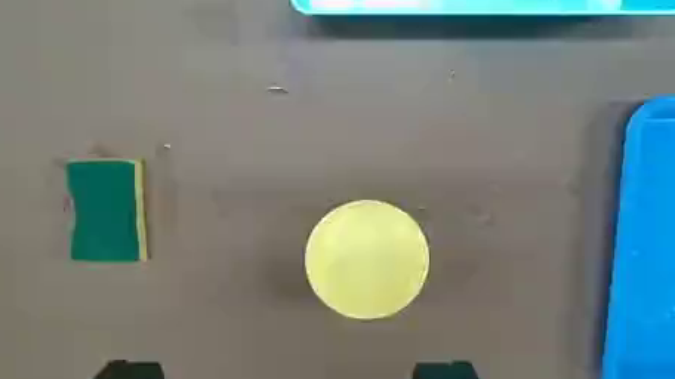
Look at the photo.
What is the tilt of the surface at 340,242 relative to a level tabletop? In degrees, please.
1

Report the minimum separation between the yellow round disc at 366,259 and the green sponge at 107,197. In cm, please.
16.7

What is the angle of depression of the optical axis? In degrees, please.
79

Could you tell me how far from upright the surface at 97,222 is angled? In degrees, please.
90

